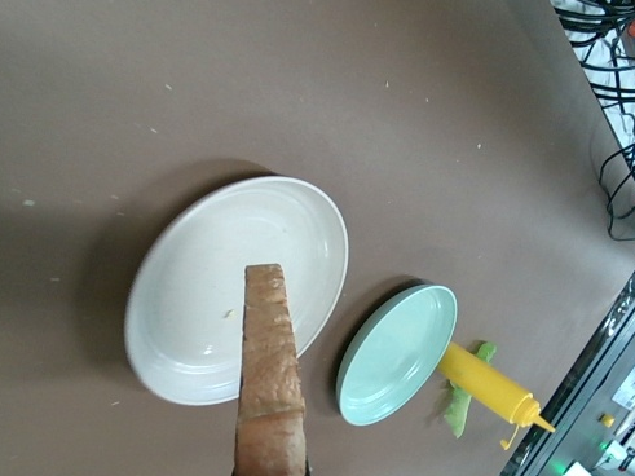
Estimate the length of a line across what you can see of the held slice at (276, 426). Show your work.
Physical size ≈ 1.7 cm
Endpoints: (236, 426), (303, 426)
Apparent size = 303 − 236 = 67 px
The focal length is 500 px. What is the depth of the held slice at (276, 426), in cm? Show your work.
Distance from the camera = focal length × physical size ÷ apparent size = 500 × 1.7 ÷ 67 = 12.7 cm
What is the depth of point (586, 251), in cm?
95.8
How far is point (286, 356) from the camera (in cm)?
15.0
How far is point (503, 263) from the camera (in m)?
0.73
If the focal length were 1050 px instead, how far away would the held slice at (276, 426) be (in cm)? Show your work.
Distance from the camera = focal length × physical size ÷ apparent size = 1050 × 1.7 ÷ 67 = 26.6 cm
